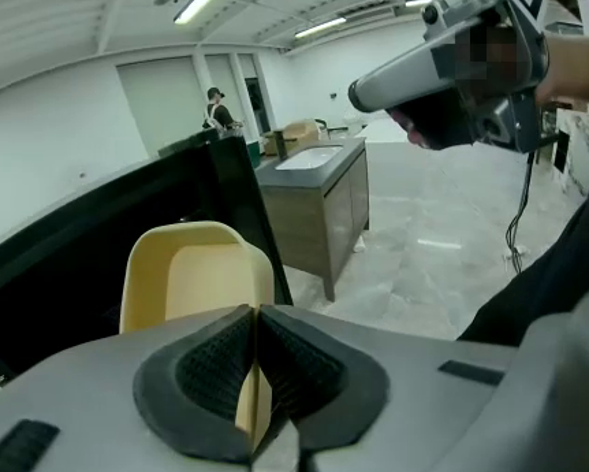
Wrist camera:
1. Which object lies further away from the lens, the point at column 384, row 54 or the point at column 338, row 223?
point at column 384, row 54
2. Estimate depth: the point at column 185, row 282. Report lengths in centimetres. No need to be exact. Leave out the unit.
15
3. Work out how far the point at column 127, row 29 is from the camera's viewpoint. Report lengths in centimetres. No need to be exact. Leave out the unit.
141
